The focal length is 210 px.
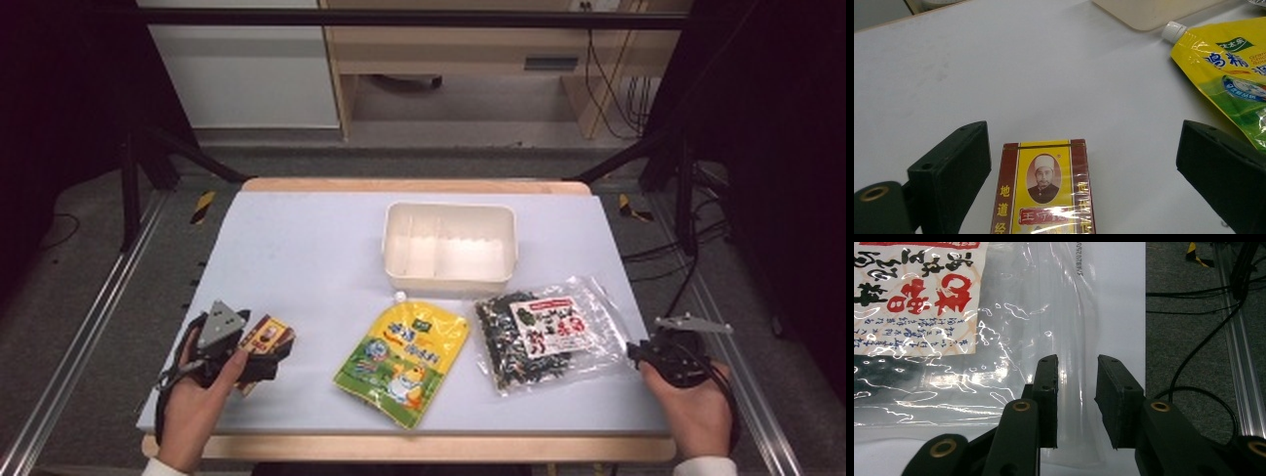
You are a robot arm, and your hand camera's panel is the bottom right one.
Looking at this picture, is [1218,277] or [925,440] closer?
[925,440]

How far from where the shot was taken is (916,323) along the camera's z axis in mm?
127

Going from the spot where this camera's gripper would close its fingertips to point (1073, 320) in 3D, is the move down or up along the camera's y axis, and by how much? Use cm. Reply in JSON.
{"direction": "up", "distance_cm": 3.6}

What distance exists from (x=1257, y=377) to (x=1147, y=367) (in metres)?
0.426

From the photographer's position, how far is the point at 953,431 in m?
0.119

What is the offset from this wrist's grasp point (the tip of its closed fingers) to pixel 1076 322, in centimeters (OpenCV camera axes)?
(0.3, -3.4, 3.6)

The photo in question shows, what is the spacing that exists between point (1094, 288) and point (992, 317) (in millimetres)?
79

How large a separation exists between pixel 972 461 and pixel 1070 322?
10.8cm

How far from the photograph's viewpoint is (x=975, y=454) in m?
0.064

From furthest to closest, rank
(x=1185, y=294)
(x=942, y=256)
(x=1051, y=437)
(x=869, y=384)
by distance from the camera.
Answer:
(x=1185, y=294), (x=942, y=256), (x=869, y=384), (x=1051, y=437)

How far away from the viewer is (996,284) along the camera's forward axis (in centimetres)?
15.4

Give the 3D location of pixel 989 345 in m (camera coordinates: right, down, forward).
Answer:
(-0.044, -0.009, 0.135)

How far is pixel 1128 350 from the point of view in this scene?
14.6 centimetres

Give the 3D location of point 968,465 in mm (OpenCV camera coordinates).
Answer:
(-25, 30, 58)

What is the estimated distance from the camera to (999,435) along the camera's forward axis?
58 millimetres

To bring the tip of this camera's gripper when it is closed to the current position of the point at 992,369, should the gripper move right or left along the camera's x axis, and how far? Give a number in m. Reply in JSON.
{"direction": "left", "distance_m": 0.051}

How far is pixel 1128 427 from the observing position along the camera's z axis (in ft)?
0.249

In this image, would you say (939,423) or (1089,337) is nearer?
(939,423)

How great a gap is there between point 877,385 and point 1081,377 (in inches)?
4.54

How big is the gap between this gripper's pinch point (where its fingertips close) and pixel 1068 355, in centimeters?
2.9

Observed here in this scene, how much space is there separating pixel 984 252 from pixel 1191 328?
3.170 feet

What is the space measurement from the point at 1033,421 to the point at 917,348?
0.325ft

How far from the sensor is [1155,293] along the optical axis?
959 mm

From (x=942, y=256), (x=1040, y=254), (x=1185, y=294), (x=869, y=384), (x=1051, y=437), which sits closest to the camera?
(x=1051, y=437)

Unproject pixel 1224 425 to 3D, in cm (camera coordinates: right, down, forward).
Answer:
(59.3, 23.6, 74.8)

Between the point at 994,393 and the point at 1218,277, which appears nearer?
the point at 994,393

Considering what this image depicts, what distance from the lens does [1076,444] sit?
12.1cm
